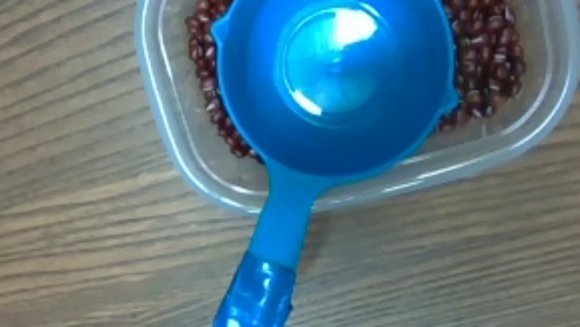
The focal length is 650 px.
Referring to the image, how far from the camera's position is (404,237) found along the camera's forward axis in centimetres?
33.5

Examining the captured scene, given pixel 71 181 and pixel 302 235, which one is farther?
pixel 71 181

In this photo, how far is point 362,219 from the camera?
33.4cm

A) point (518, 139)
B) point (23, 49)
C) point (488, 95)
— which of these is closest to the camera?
point (518, 139)

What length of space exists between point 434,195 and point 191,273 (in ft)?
0.43

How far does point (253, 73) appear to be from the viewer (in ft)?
0.84

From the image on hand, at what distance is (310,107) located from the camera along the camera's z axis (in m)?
0.27

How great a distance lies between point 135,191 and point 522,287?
205 millimetres

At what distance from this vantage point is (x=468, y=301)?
13.38 inches

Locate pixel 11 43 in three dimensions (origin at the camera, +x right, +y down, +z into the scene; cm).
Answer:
(-14.2, -6.1, 32.6)

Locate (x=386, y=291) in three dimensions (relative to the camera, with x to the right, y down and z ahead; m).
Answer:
(0.050, 0.067, 0.341)

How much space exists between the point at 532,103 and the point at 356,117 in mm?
67

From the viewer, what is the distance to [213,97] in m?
0.27

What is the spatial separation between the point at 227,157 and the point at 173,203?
0.08 m

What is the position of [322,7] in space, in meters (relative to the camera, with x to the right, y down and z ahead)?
(0.012, -0.062, 0.261)

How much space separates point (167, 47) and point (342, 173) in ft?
0.27

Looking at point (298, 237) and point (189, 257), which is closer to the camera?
point (298, 237)

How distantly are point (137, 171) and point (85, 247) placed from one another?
53 millimetres

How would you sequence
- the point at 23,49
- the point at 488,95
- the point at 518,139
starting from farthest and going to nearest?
the point at 23,49
the point at 488,95
the point at 518,139

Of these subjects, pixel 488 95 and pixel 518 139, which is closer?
pixel 518 139

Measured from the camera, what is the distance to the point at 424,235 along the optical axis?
334 millimetres

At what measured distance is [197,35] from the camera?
263 mm

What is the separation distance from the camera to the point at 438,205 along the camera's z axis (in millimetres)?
331
